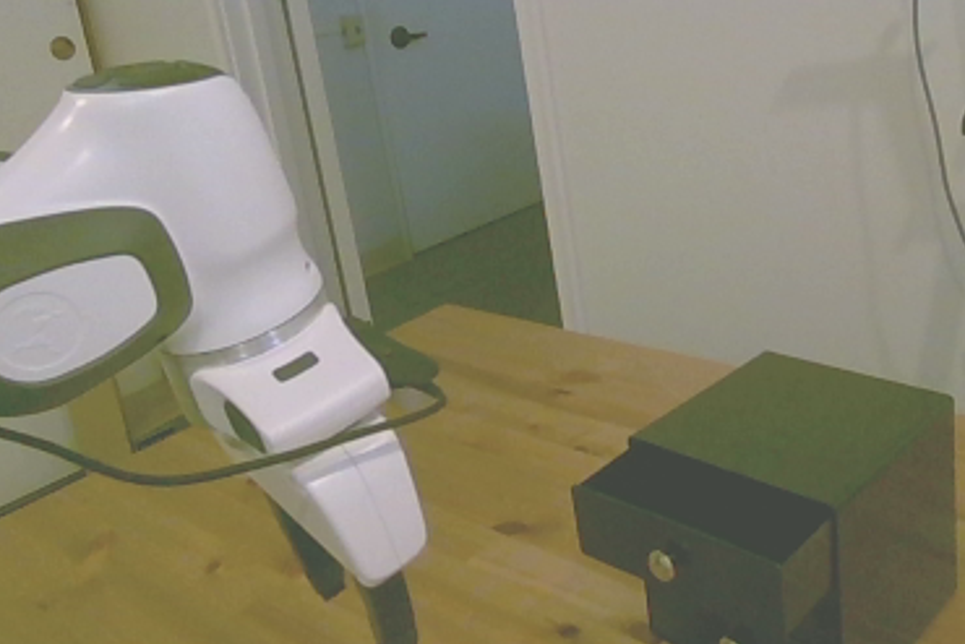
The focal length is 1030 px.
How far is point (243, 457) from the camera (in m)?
0.59
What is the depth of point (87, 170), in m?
0.44
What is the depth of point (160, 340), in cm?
46.0
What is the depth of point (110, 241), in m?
0.43
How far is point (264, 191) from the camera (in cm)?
48.8
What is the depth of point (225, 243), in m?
0.48
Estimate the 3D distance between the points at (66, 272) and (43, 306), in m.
0.02
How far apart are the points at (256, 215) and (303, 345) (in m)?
0.07
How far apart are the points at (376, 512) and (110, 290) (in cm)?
15.8
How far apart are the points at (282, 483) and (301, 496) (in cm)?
2.5
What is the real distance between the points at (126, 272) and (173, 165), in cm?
5.2
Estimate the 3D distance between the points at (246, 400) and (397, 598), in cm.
15.6
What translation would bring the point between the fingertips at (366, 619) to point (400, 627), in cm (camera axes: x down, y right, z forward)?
-1.5, 3.0, -4.7
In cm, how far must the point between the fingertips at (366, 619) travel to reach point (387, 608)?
7.1
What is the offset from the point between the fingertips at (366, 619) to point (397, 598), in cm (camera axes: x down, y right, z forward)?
-3.5, 3.0, -5.6
